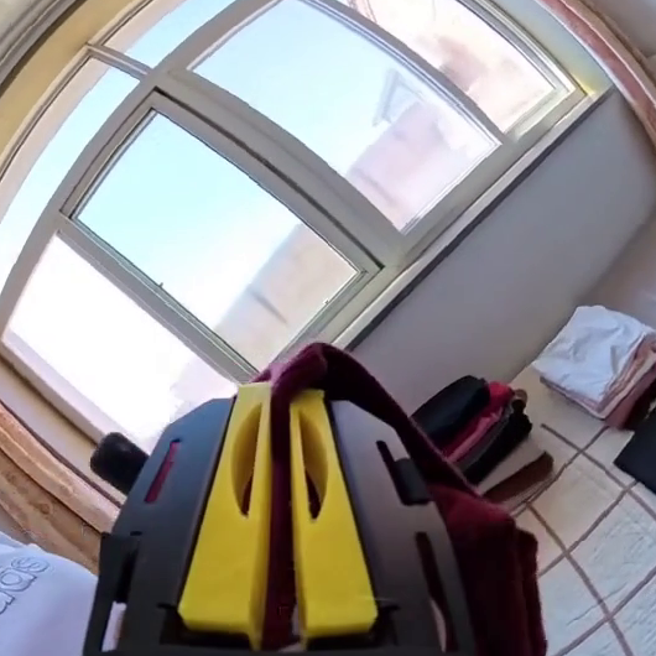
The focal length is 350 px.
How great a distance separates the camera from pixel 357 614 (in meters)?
0.05

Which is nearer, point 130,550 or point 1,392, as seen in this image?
point 130,550

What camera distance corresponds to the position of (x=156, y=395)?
52.49 inches

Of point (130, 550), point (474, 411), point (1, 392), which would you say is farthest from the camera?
point (1, 392)

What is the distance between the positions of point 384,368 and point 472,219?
0.59 meters

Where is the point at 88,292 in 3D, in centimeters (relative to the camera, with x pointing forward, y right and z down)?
(127.6, -99.7, -21.2)

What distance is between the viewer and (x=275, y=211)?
1.28 m

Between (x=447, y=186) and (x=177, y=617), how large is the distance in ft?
4.94

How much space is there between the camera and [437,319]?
1.13 m

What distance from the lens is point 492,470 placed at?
28.59 inches

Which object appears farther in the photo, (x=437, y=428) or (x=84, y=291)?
(x=84, y=291)

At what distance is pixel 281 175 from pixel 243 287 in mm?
443

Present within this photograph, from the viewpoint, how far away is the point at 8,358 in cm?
125.2

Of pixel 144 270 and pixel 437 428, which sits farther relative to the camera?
pixel 144 270

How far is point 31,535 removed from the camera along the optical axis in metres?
0.83

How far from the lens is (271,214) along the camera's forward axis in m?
1.29

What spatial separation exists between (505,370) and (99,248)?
1.62m

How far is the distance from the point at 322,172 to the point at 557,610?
4.654 feet

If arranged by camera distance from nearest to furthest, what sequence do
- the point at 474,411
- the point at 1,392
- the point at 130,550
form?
the point at 130,550 < the point at 474,411 < the point at 1,392

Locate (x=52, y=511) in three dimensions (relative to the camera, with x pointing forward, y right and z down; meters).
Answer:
(0.916, -1.064, 0.632)

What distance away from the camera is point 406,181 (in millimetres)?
1308

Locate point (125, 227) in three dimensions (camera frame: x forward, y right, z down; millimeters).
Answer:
(1260, -789, -455)

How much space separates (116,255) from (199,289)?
388 mm
